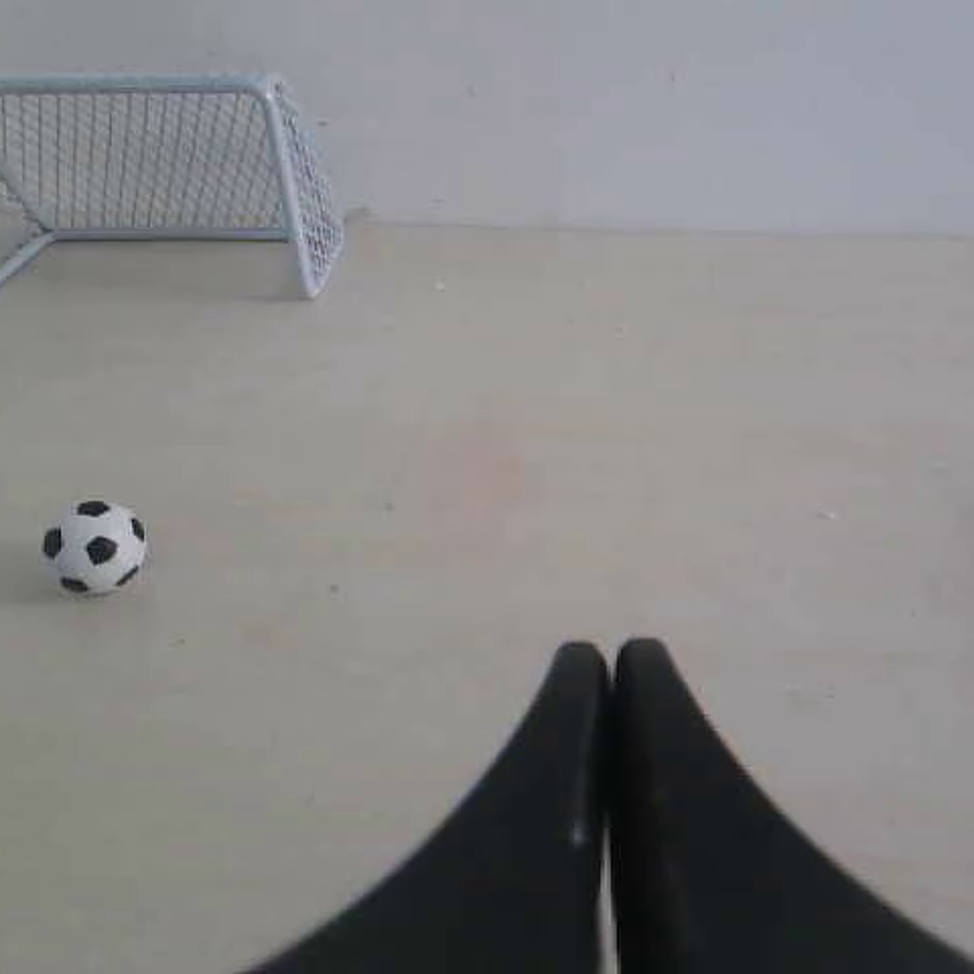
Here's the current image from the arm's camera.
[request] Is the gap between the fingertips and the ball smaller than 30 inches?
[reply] Yes.
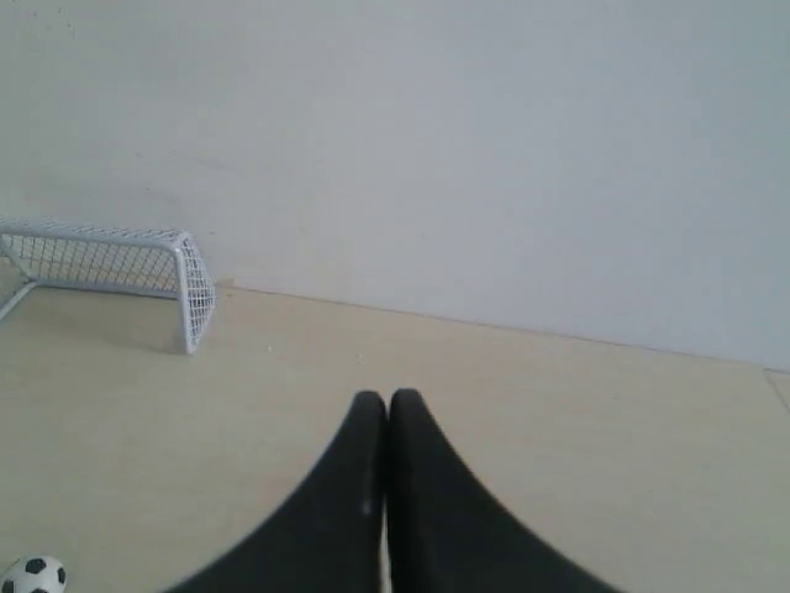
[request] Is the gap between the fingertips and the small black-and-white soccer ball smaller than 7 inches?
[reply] No.
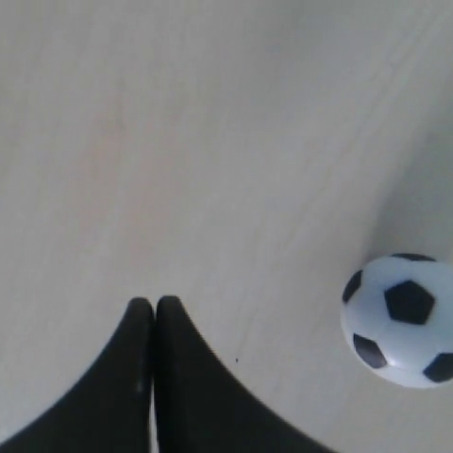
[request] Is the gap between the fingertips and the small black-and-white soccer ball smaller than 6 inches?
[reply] Yes.
